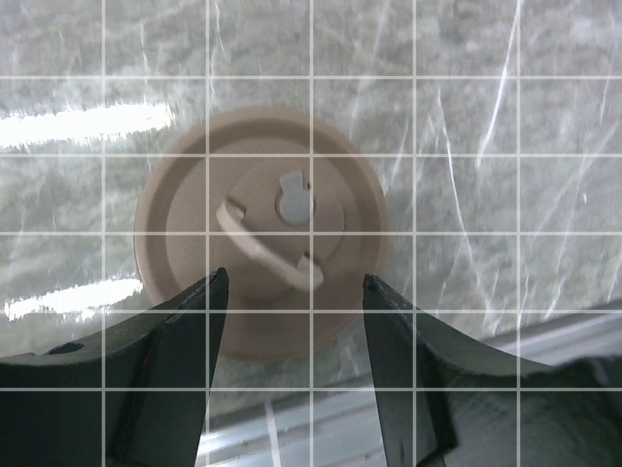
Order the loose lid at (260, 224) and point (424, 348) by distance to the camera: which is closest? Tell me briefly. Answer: Point (424, 348) is closest.
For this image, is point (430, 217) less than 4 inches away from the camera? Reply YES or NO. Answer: NO
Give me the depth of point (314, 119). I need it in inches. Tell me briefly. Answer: That's 6.7 inches.
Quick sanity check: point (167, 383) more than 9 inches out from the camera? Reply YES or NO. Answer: NO
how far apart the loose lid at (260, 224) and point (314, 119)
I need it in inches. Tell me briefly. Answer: The distance is about 2.1 inches.
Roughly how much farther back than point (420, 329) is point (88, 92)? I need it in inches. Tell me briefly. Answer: Point (88, 92) is 2.8 inches farther back.
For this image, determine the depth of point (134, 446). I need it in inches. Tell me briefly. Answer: I'd estimate 3.0 inches.
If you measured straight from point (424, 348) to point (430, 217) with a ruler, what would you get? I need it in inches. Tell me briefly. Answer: Best guess: 5.7 inches.
